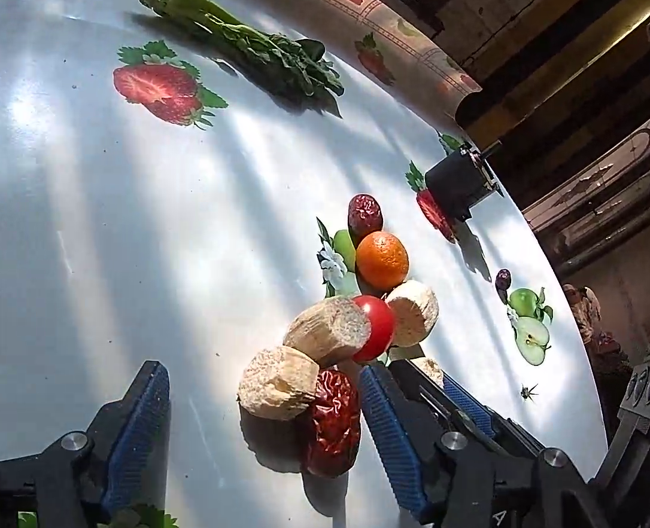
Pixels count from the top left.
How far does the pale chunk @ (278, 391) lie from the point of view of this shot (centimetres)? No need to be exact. 12 cm
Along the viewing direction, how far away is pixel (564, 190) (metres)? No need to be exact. 2.28 m
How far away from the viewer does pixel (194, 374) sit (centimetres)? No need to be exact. 13 cm
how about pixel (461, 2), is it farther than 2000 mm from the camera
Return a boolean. False
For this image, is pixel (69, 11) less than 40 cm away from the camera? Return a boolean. True
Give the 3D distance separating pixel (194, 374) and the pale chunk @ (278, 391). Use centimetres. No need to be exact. 3 cm
